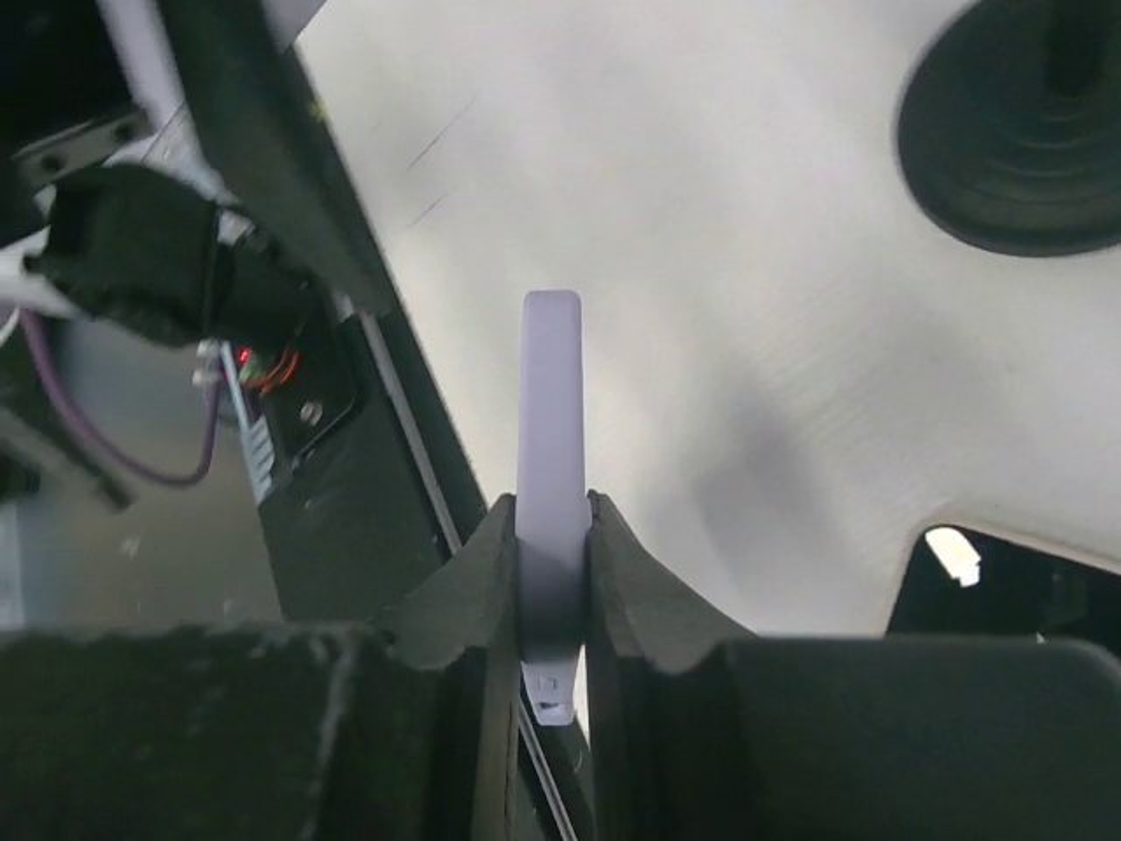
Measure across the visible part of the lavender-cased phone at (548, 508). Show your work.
Actual size ≈ 1.3 cm
Edge pixels: (515, 508), (591, 508)
Apparent size = 591 - 515 = 76 px
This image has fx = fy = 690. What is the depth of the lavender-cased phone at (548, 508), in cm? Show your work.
Depth = focal length * actual size / apparent size = 690 * 1.3 / 76 = 11.8 cm
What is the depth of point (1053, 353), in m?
0.239
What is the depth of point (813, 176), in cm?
29.7
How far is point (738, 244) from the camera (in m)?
0.310
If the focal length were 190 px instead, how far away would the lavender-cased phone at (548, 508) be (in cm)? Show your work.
Depth = focal length * actual size / apparent size = 190 * 1.3 / 76 = 3.2 cm
